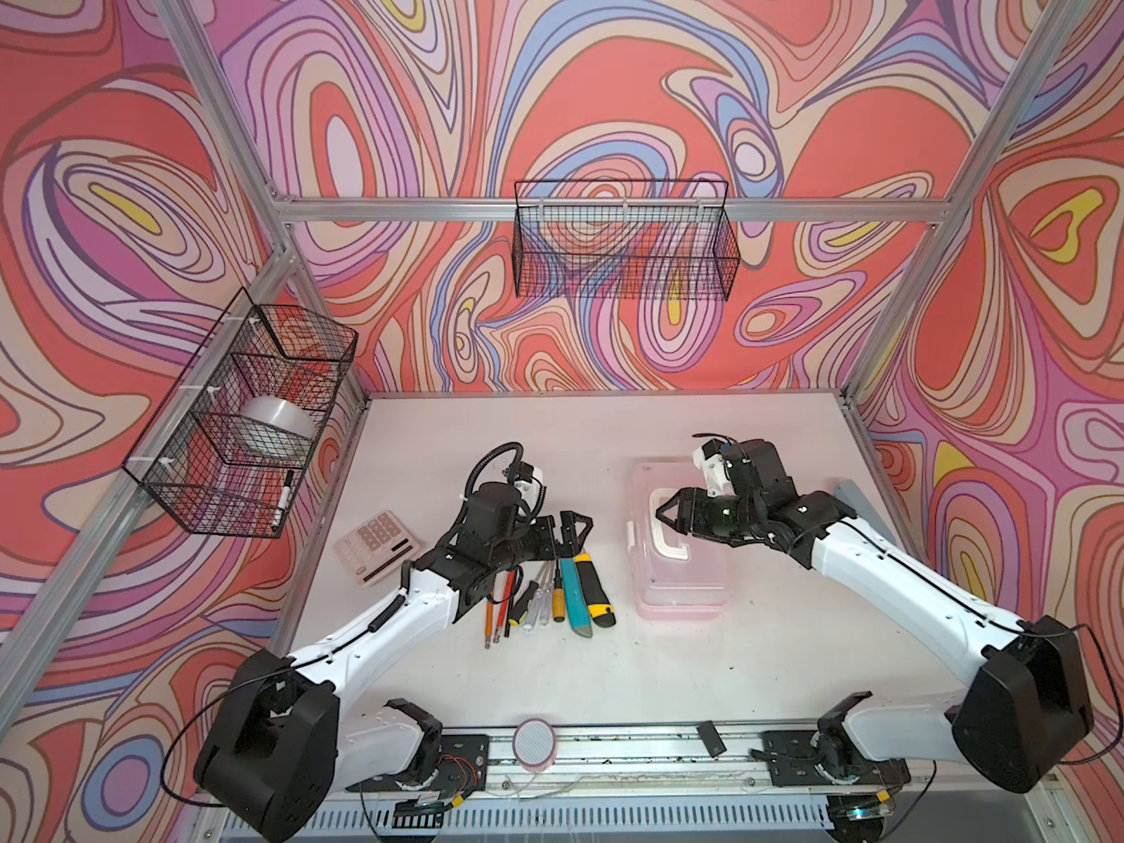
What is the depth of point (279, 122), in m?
0.825
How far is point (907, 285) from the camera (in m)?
1.042
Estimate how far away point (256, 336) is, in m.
0.828
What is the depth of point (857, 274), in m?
1.055
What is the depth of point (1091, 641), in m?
0.433
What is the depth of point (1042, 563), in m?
0.750
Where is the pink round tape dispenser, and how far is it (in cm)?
(535, 745), 71.5 cm
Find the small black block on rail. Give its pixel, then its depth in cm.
(714, 745), 76.1 cm
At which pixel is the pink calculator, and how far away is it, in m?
(377, 546), 0.952 m
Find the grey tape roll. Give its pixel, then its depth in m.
(273, 412), 0.755 m
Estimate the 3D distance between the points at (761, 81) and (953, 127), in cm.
33.2
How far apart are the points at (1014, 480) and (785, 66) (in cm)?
73.1
